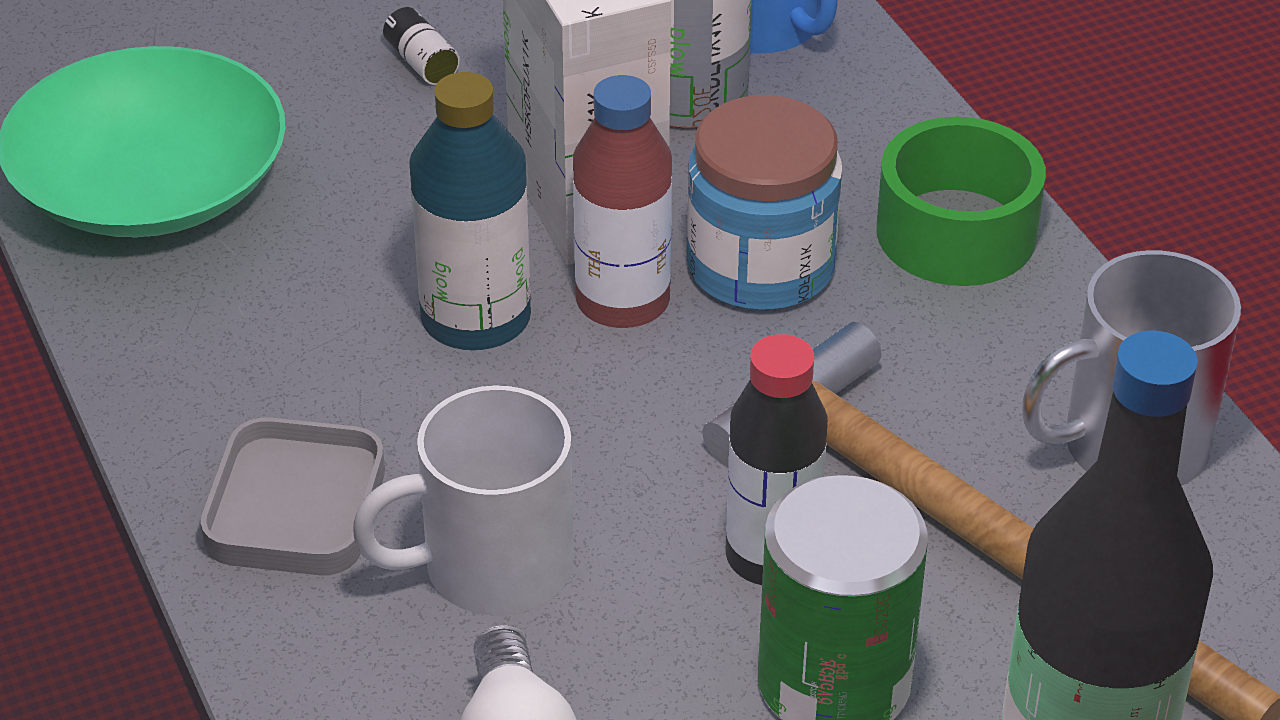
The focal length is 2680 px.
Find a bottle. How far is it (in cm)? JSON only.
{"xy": [1117, 563], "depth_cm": 106.6}
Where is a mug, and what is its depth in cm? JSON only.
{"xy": [1130, 309], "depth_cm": 139.8}
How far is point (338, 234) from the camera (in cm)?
153.3
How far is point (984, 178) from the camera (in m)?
1.552
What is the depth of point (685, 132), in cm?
160.1
